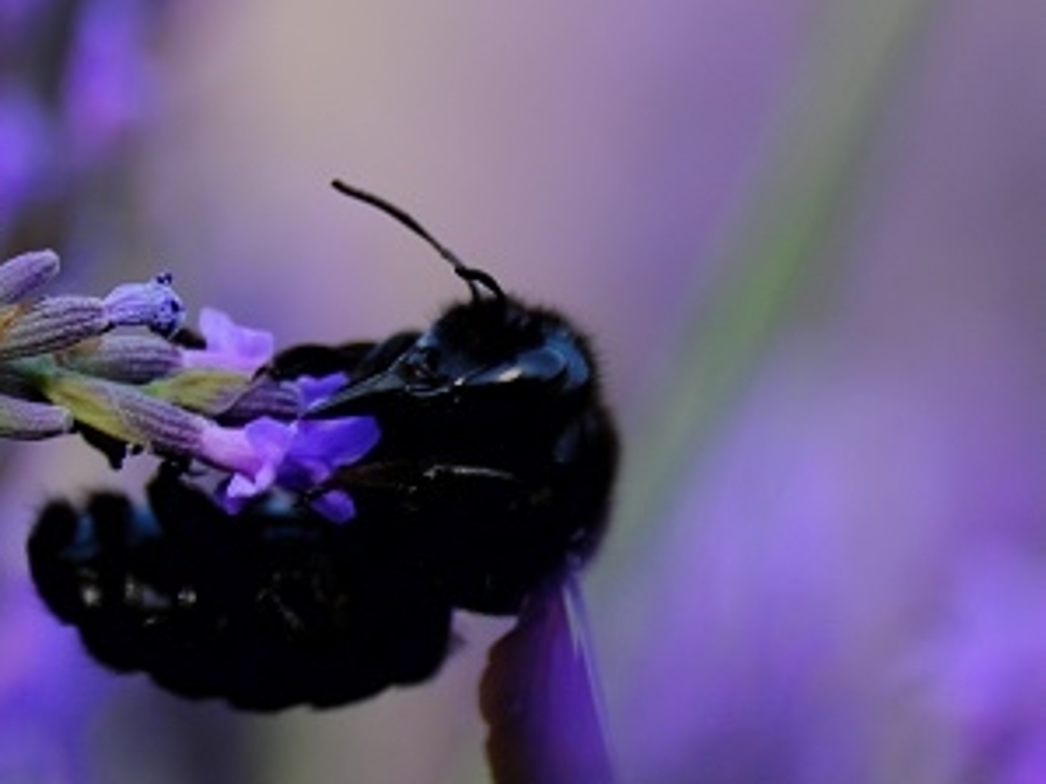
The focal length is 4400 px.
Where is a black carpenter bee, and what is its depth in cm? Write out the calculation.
Position in the image: (393, 561)
Opposite edges: (50, 505), (575, 589)
Size in the image = √((575 - 50)² + (589 - 505)²) = 532 px
True size ≈ 1.9 cm
Distance from the camera = focal length · true size / size in the image = 4400 · 1.9 / 532 = 15.7 cm
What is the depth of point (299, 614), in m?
0.159
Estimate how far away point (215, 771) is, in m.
0.217
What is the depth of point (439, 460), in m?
0.153
